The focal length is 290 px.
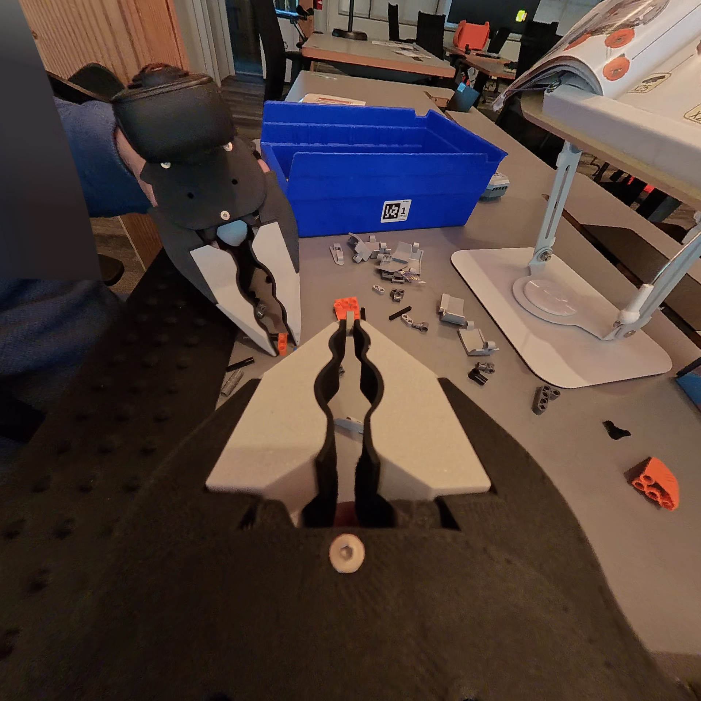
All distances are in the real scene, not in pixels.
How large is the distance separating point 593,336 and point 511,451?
33.6 centimetres

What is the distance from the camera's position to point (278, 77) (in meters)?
1.774

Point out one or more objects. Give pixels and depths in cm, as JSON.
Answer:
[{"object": "white stand", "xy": [561, 295], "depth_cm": 34.8}, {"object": "blue parts bin", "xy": [379, 167], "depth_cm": 34.2}, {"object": "open instruction booklet", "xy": [606, 49], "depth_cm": 22.0}, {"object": "wood-panelled wall", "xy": [106, 38], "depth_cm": 44.4}, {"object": "grey tabletop", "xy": [569, 436], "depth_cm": 24.1}]

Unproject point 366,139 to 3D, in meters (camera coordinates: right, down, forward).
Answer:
(0.027, -0.357, 0.497)

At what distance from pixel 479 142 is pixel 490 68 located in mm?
4252

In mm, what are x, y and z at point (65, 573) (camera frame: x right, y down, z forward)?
(-137, 107, 141)

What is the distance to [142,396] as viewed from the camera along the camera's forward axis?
204 millimetres

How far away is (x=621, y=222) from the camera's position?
21.00 inches

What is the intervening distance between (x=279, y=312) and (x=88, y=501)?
198mm

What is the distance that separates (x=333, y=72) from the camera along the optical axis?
1.483m

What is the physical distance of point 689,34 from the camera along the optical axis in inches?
8.24

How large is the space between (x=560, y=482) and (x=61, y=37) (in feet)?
2.790

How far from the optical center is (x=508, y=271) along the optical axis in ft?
1.264

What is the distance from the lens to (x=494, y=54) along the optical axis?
417.4 cm

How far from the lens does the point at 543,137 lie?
6.965 ft

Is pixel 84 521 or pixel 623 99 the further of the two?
pixel 623 99

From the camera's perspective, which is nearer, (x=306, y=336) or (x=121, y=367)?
(x=121, y=367)

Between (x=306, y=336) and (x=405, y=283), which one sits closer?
(x=306, y=336)
